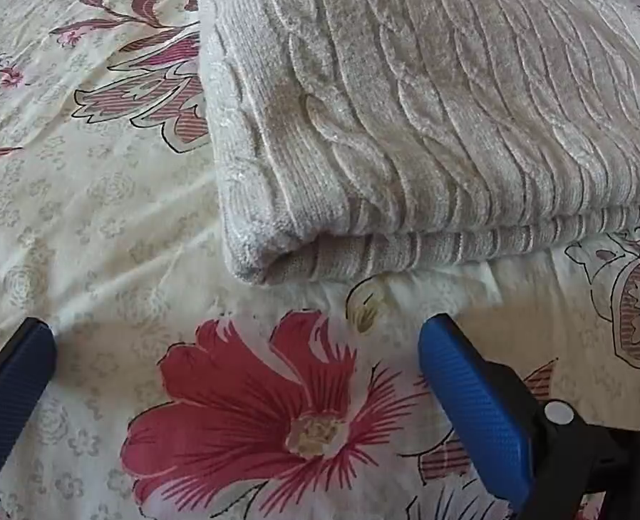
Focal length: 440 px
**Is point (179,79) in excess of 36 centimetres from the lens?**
No

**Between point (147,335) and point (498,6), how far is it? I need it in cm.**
16.1 centimetres

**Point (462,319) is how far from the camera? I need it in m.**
0.125 metres

